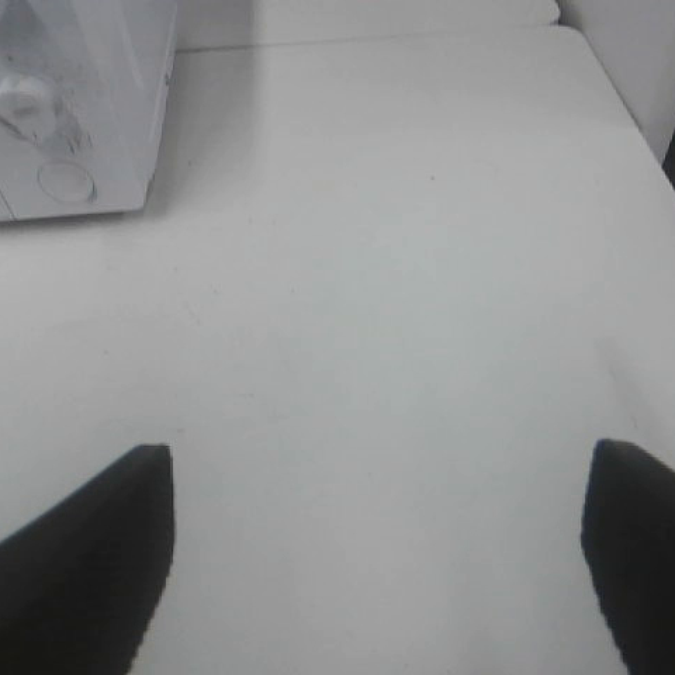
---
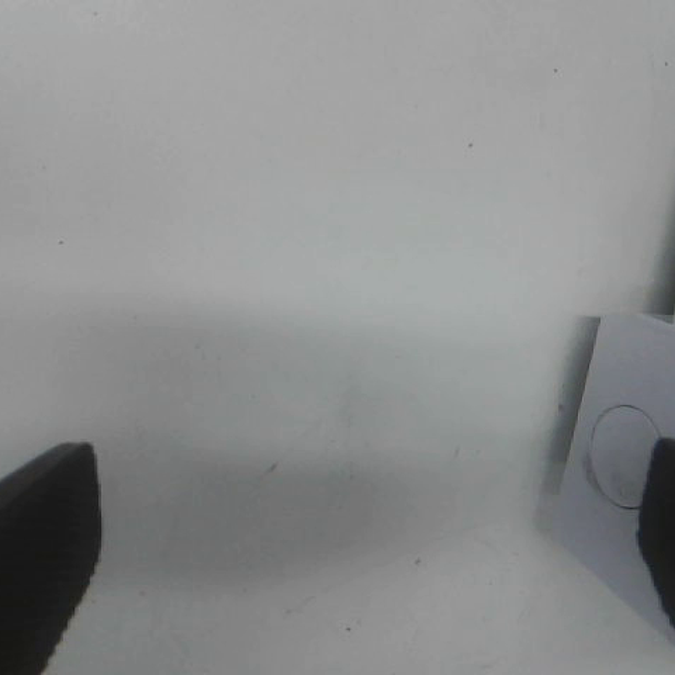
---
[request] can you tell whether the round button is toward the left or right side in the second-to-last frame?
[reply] Left
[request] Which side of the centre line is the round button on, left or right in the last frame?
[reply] Right
